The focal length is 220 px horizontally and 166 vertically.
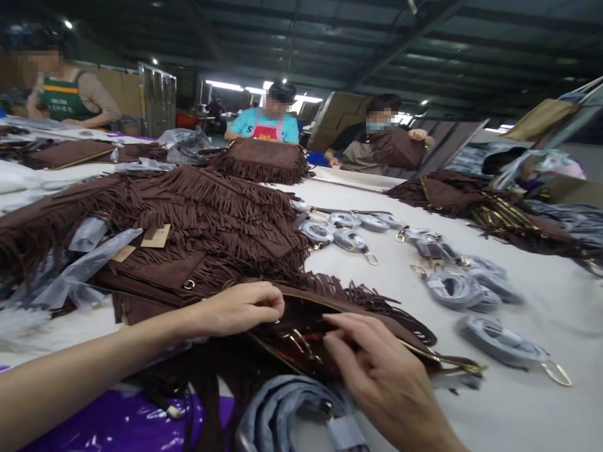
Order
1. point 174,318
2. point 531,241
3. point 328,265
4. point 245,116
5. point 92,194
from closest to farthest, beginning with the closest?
point 174,318
point 92,194
point 328,265
point 531,241
point 245,116

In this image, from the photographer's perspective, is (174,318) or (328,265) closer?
(174,318)

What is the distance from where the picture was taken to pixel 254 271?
40.7cm

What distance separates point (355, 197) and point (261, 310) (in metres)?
0.974

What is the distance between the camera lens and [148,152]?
892 mm

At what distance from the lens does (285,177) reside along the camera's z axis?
3.366ft

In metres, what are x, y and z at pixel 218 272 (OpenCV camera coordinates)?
(-0.139, 0.104, 0.358)

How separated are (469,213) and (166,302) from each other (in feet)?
4.280

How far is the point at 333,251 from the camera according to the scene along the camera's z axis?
24.01 inches

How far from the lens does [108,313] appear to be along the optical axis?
264 mm

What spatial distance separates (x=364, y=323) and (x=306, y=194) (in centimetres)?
76.9

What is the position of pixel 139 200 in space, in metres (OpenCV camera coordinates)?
(-0.308, -0.065, 0.366)

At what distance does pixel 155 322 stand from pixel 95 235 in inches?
8.76

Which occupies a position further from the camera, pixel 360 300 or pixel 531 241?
pixel 531 241

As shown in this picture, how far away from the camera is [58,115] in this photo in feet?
3.666

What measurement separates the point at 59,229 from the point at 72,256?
0.204 ft

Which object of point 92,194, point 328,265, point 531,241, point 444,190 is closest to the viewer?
point 92,194

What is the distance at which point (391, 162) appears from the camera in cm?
133.0

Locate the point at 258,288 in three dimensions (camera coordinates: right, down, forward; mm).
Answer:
(-52, 101, 267)

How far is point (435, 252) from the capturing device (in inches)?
26.96

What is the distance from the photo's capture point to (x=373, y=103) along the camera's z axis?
5.274ft

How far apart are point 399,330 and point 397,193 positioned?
1125 mm
